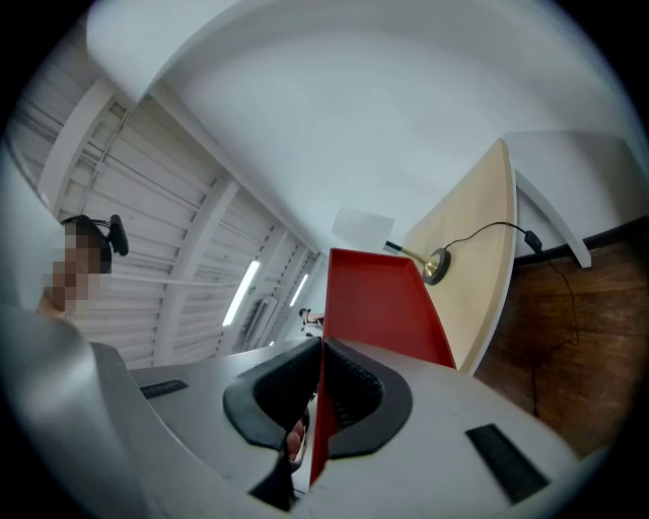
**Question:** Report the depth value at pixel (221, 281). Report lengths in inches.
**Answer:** 106.9 in

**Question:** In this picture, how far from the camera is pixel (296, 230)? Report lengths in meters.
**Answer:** 3.602 m

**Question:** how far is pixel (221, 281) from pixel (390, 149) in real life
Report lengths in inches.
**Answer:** 129.7 in

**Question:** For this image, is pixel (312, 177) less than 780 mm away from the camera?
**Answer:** No

